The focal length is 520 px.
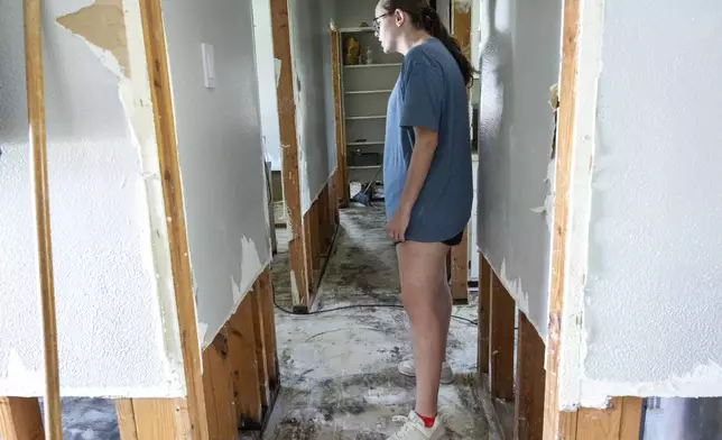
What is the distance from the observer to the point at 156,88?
0.93 m

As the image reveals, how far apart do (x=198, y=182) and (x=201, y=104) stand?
191 mm

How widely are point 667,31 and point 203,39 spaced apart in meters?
0.99

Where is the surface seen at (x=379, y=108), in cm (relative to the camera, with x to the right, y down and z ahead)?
(23, -137, 636)

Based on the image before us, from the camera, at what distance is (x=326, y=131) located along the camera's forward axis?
13.5 ft

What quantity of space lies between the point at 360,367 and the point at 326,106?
2.48 m

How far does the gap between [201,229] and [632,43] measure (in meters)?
0.93

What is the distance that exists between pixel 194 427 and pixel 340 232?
3.64 metres

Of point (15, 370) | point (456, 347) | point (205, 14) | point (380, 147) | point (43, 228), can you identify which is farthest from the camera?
point (380, 147)

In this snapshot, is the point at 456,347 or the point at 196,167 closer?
the point at 196,167

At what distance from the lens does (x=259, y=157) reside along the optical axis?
179 cm

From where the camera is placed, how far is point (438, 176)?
1.57 metres

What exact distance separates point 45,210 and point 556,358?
99 cm

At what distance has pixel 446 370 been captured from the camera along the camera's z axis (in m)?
2.13

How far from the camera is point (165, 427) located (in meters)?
1.09

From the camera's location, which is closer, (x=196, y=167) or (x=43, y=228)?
(x=43, y=228)

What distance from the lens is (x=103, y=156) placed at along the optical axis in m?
0.95

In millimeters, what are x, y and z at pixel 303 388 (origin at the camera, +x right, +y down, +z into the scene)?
(-236, 689, 2107)

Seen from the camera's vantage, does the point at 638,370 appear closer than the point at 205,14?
Yes

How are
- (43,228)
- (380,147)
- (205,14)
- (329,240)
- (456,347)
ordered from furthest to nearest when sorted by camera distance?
(380,147) → (329,240) → (456,347) → (205,14) → (43,228)

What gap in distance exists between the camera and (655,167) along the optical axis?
0.89 m

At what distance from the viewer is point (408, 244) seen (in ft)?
5.34

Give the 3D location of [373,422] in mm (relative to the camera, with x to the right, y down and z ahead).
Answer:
(47, 731, 1864)
